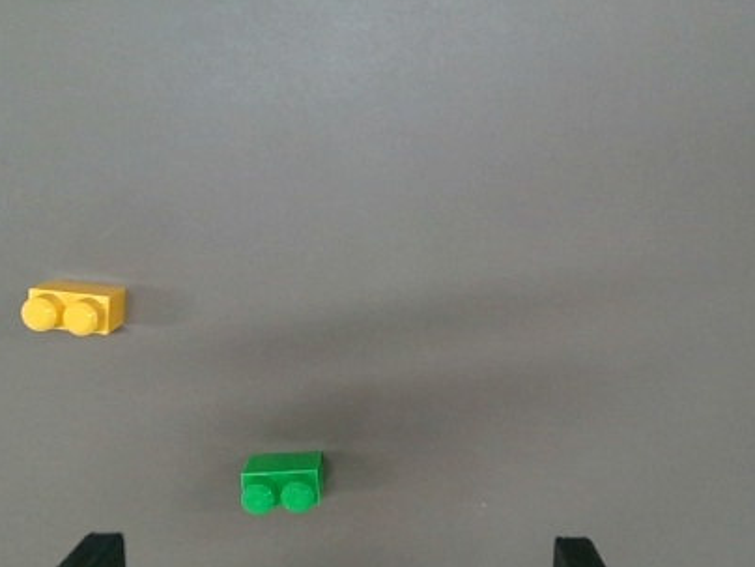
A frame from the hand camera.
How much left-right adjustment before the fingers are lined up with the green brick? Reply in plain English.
Estimate: 81 millimetres left.
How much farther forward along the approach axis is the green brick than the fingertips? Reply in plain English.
413 millimetres or so.
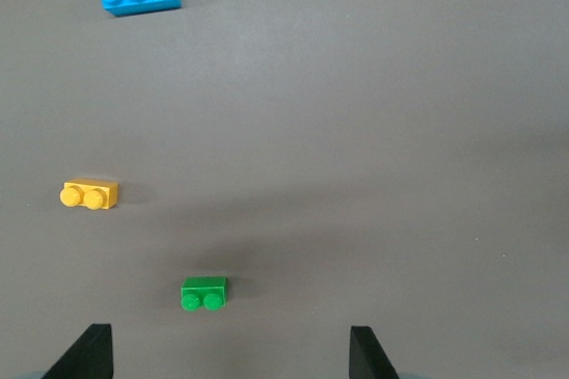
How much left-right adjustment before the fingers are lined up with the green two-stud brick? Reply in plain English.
Estimate: 67 millimetres left.
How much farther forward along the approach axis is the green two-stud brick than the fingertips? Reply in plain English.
409 millimetres or so.
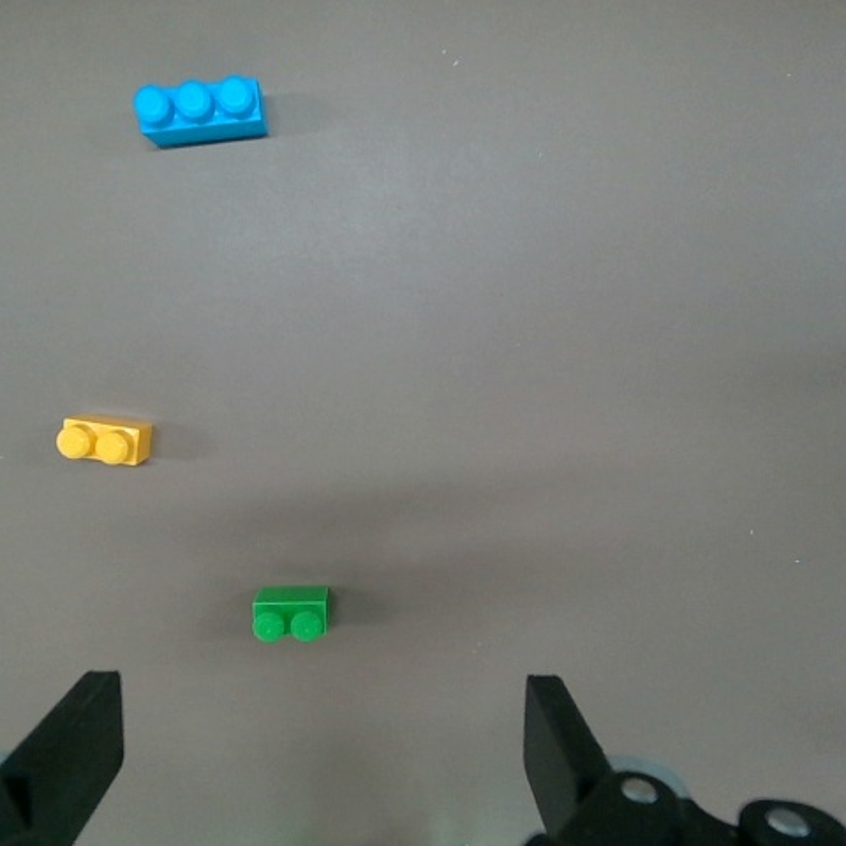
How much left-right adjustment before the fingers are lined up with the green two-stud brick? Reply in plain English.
Estimate: 67 millimetres left.
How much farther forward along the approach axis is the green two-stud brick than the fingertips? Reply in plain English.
413 millimetres or so.
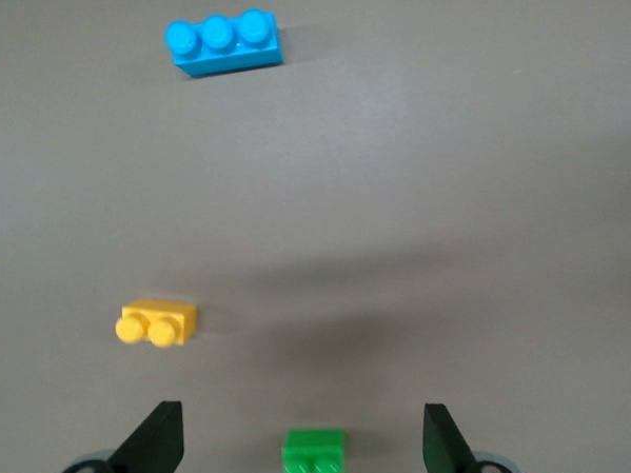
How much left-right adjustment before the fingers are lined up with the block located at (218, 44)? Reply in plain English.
Estimate: 87 millimetres left.
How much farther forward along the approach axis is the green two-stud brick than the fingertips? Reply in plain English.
250 millimetres or so.
